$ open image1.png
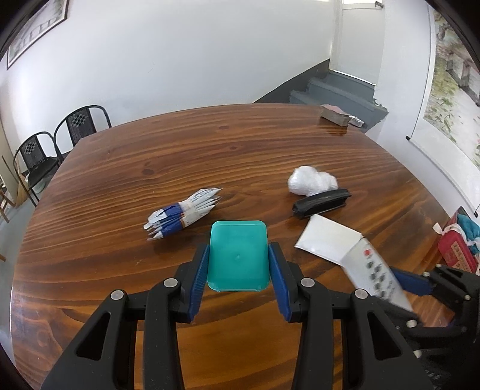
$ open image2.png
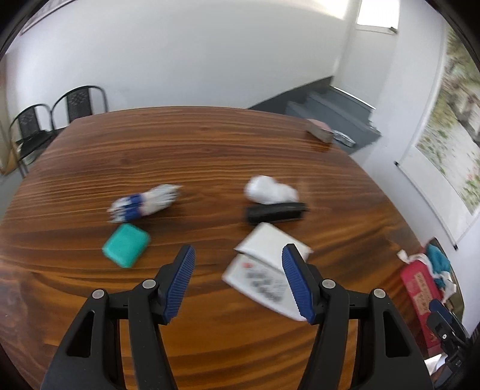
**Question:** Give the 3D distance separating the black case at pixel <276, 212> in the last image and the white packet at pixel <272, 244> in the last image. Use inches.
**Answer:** 2.0 inches.

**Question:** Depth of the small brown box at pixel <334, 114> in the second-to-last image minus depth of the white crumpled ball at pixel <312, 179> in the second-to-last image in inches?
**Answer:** 10.8 inches.

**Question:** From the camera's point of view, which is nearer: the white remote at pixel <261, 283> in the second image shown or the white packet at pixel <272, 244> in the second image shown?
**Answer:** The white remote.

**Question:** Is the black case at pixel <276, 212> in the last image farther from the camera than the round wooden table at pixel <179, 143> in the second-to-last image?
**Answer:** No.

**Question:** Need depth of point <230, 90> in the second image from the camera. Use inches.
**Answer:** 61.8 inches.

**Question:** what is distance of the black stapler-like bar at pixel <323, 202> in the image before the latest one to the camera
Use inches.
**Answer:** 8.8 inches.

